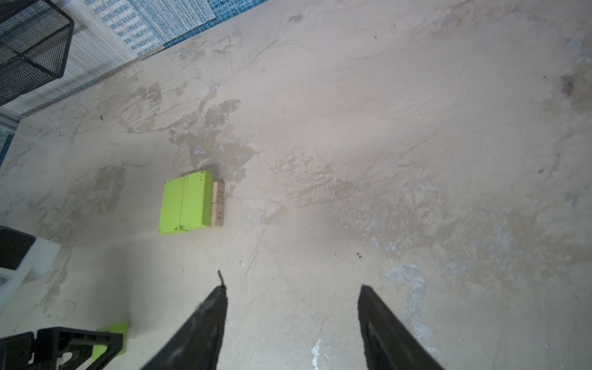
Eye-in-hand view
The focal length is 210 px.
**The green block located at column 196, row 204 less wide than 7 centimetres?**
yes

**In this picture, how far from the camera is the green block located at column 196, row 204? A rough figure will do. Say it as you would aloud.**
twenty-three centimetres

